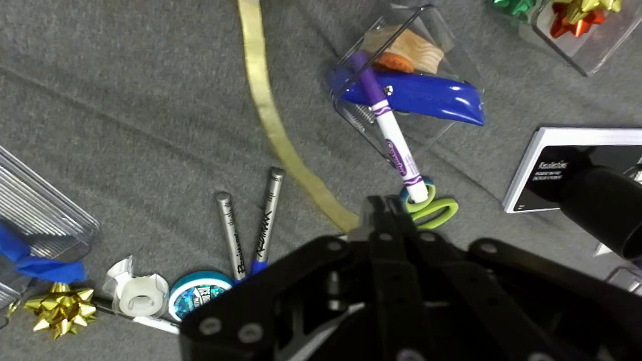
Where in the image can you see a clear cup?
(464, 55)

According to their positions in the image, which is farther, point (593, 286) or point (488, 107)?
point (488, 107)

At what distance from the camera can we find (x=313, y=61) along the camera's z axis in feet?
1.103

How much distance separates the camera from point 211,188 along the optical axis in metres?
0.378

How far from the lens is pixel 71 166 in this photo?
331 millimetres

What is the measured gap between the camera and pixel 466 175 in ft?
1.505

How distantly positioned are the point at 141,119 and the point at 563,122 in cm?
47.4

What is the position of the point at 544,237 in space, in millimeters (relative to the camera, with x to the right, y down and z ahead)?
(345, 85, 568)

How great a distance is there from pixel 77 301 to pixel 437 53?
0.433 metres

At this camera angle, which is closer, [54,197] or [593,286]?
[593,286]

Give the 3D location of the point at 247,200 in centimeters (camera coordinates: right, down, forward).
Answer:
(-8.0, 2.0, 39.7)

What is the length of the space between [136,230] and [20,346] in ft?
0.683

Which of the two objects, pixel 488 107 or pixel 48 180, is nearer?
pixel 48 180

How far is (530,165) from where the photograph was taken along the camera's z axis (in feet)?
1.538

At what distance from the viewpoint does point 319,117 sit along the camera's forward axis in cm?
36.7

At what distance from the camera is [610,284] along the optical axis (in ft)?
0.335

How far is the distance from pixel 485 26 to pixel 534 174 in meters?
0.219

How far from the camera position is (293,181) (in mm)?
399
